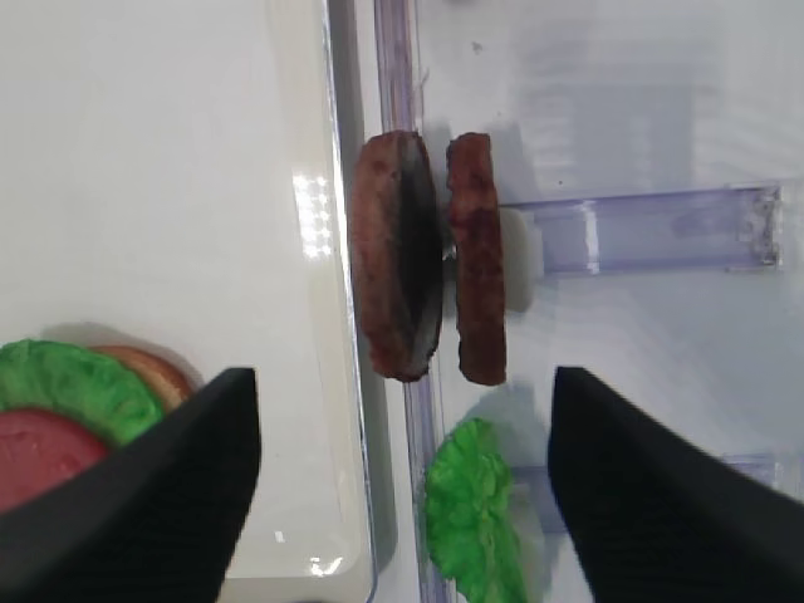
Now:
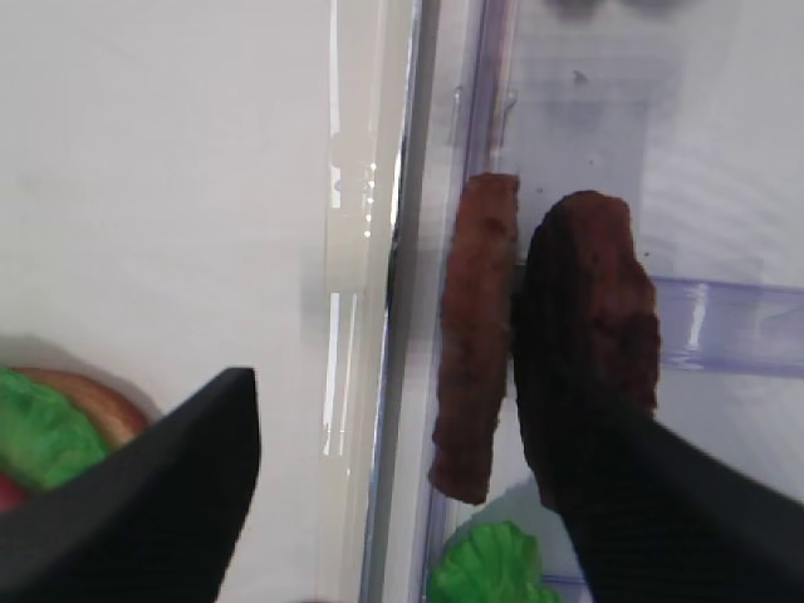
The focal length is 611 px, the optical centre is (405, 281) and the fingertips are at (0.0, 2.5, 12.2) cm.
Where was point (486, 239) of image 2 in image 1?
[373, 176]
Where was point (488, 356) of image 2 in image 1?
[378, 258]
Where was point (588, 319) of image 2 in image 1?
[448, 221]
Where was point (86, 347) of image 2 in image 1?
[131, 325]
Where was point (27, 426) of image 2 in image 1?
[92, 384]
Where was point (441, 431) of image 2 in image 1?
[361, 323]
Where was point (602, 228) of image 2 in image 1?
[462, 155]
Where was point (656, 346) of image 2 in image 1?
[496, 232]
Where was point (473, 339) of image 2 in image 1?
[366, 247]
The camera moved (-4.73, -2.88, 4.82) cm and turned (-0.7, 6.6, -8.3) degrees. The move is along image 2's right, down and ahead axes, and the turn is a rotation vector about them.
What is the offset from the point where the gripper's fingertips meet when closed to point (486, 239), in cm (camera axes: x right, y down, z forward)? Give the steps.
In image 1: (373, 176)
Lens distortion: small
Without the rotation = (373, 176) rotated by (0.7, -6.6, 8.3) degrees = (318, 158)
Disparity in x = 318 - 486 = -168 px
Pixels from centre = 318 - 405 = -87 px
Depth = (focal length × move right - pixels from centre × move ahead) / disparity = (611 × (-4.73) - (-87) × 4.82) / (-168) = (-2890.03 - (-419.34)) / (-168) = -2470.69 / (-168) = 14.7 cm
Right of the camera = (x - centre x) × depth / focal length = (486 - 405) × 14.7 / 611 = 1.9 cm
Down from the camera = (y - centre y) × depth / focal length = (239 - 281) × 14.7 / 611 = -1.0 cm
From the fingertips = (right, down, depth) - fingertips = (1.9, -1.0, 14.7) - (0.0, 2.5, 12.2) = (1.9, -3.5, 2.5) cm
Between the fingers? no
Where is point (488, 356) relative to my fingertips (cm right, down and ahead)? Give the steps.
In image 1: (378, 258)
Lens distortion: small
Without the rotation = (378, 258) rotated by (0.7, -6.6, 8.3) degrees = (311, 241)
Disparity in x = 311 - 488 = -177 px
Pixels from centre = 311 - 405 = -94 px
Depth = (focal length × move right - pixels from centre × move ahead) / disparity = (611 × (-4.73) - (-94) × 4.82) / (-177) = (-2890.03 - (-453.08)) / (-177) = -2436.95 / (-177) = 13.8 cm
Right of the camera = (x - centre x) × depth / focal length = (488 - 405) × 13.8 / 611 = 1.9 cm
Down from the camera = (y - centre y) × depth / focal length = (356 - 281) × 13.8 / 611 = 1.7 cm
From the fingertips = (right, down, depth) - fingertips = (1.9, 1.7, 13.8) - (0.0, 2.5, 12.2) = (1.9, -0.8, 1.6) cm
Between the fingers? no
